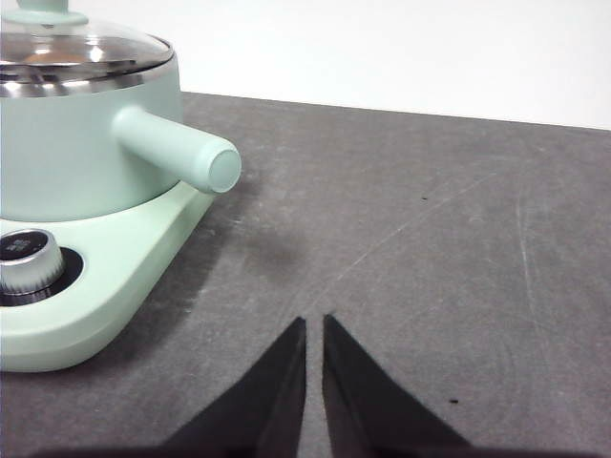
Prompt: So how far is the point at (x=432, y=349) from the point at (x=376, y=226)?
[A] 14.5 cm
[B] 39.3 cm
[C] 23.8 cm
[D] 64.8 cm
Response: [A]

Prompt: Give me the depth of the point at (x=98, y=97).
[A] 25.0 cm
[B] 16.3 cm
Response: [A]

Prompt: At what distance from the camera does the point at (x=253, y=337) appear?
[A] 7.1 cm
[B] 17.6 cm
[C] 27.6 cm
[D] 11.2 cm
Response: [C]

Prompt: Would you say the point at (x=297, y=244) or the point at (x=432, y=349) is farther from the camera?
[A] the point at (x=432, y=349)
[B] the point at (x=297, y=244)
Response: [B]

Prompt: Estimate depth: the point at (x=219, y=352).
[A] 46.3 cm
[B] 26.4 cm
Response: [B]

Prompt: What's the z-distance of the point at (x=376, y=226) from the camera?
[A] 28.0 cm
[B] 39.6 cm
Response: [B]

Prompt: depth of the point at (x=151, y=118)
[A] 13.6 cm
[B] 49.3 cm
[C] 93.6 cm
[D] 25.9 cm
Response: [D]

